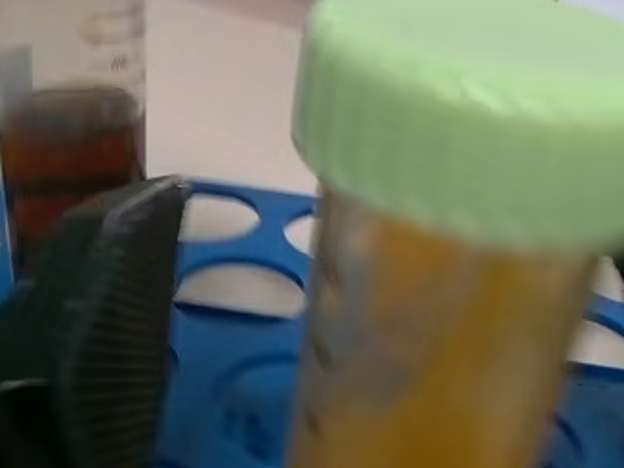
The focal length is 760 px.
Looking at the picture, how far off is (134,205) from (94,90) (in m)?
0.057

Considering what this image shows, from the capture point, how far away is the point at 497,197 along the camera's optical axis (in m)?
0.052

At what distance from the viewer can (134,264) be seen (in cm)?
8.0

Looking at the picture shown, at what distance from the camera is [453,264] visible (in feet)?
0.200

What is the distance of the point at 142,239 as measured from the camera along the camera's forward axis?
83mm

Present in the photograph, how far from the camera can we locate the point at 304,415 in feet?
0.279

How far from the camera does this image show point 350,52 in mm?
58

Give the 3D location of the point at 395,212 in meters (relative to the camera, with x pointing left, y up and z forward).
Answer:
(-0.007, 0.002, 0.059)

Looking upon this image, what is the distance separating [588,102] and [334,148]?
2.0 centimetres

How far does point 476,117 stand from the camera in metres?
0.051

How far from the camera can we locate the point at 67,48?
13.1cm

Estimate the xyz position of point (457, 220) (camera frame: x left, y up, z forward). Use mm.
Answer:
(-11, 1, 55)

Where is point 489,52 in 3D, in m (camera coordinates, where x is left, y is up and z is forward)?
(-0.013, 0.014, 0.055)

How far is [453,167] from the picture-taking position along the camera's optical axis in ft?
0.173

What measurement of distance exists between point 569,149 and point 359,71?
0.016 meters

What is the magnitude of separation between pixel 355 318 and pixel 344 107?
21 millimetres

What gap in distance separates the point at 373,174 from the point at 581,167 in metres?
0.016

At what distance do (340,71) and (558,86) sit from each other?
0.66 inches
